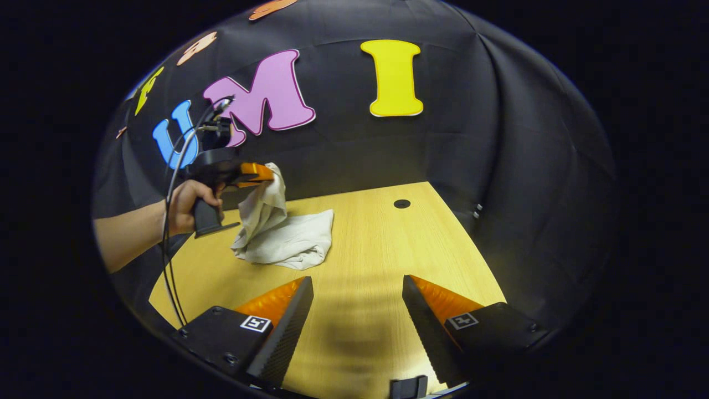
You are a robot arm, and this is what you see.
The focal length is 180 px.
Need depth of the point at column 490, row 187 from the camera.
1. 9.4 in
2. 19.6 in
2.

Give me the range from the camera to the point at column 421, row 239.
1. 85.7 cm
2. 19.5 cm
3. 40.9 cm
3.

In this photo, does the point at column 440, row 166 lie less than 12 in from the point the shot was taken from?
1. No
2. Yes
1.

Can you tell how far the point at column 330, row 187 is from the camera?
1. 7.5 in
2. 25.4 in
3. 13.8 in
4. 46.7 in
2.

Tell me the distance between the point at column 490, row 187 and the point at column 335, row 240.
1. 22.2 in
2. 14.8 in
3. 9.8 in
1.

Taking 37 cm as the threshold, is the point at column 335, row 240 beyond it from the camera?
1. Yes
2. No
1.

